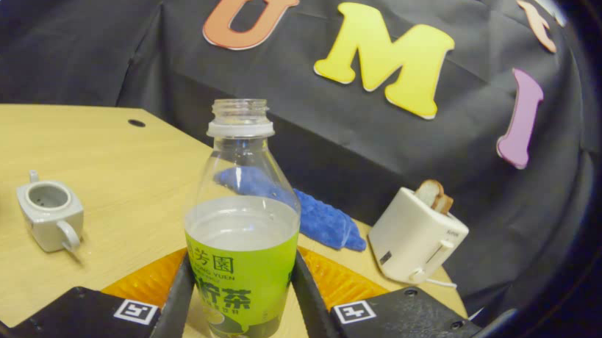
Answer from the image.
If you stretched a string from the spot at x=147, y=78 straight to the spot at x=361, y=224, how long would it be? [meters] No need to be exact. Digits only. 0.96
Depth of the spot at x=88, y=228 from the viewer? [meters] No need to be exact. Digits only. 0.19
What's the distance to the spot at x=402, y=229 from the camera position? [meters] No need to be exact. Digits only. 0.43
